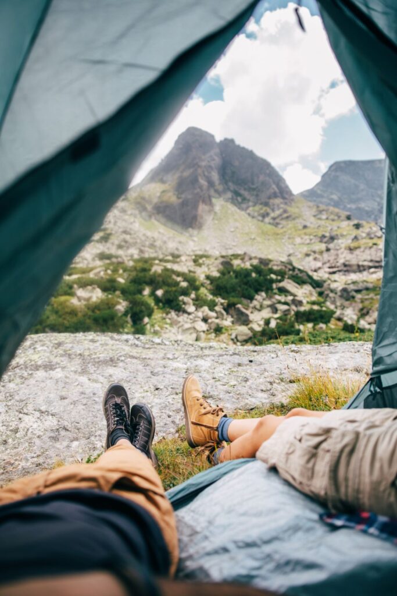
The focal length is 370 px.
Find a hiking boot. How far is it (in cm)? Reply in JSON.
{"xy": [199, 415], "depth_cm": 143.8}
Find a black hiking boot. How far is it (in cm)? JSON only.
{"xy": [117, 414], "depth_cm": 149.9}
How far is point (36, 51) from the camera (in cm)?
70.7
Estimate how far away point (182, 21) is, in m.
0.766
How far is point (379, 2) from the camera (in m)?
0.865
